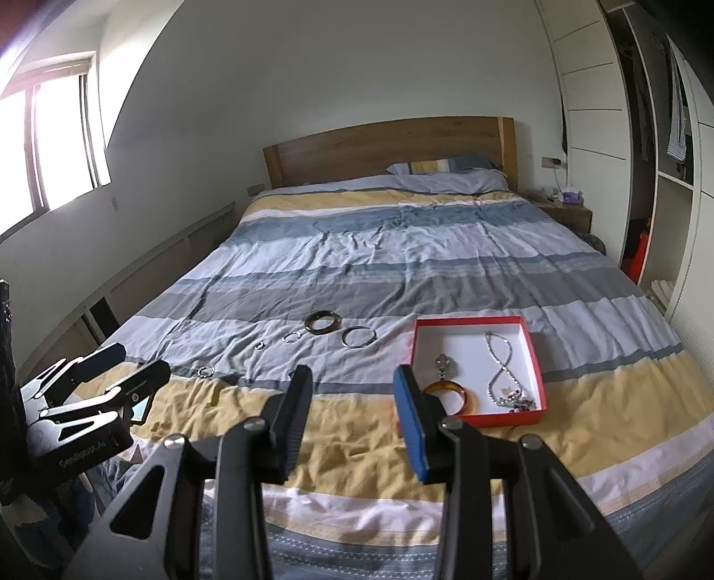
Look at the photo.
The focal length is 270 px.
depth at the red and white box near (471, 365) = 42.5 cm.
